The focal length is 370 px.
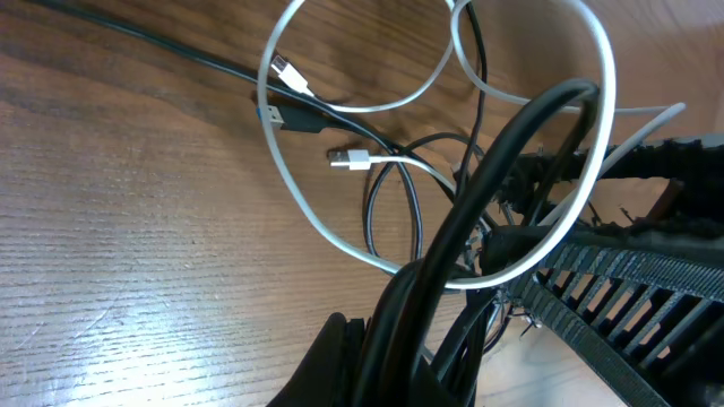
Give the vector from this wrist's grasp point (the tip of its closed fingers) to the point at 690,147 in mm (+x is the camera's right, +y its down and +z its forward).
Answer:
(113, -53, 30)

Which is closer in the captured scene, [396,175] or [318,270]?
[318,270]

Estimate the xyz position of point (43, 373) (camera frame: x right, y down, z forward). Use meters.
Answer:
(-0.152, 0.080, 0.172)

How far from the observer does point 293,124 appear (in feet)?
0.735

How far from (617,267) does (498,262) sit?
0.028m

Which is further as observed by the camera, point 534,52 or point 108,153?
point 534,52

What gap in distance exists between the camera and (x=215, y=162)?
202mm

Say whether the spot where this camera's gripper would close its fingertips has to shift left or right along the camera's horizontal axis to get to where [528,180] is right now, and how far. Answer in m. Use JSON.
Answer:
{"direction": "right", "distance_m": 0.067}

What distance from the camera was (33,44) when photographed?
0.504 ft

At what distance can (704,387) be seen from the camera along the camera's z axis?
0.290 ft

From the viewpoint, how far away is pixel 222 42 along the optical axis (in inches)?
7.66

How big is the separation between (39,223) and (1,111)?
0.049 metres

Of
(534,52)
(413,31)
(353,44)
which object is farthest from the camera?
(534,52)

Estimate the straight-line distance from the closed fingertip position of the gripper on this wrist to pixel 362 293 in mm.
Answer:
184

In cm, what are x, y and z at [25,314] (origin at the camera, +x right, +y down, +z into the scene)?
(-15.4, 5.0, 16.5)

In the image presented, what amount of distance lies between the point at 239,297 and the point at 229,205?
0.057m

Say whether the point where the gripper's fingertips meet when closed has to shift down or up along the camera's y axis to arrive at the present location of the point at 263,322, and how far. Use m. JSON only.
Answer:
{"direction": "down", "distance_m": 0.042}

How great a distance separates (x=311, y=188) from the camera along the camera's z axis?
0.782 feet

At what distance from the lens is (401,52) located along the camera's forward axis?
263mm

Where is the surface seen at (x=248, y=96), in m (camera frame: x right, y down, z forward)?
(-0.066, -0.061, 0.207)

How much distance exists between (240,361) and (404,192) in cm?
16.2

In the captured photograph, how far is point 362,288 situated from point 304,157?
0.108 metres

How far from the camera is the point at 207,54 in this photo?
192mm

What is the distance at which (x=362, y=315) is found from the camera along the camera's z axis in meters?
0.279

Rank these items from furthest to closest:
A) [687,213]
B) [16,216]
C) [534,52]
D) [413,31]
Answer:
[534,52], [413,31], [16,216], [687,213]

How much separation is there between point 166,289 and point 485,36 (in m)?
0.304

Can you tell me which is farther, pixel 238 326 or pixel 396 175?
pixel 396 175
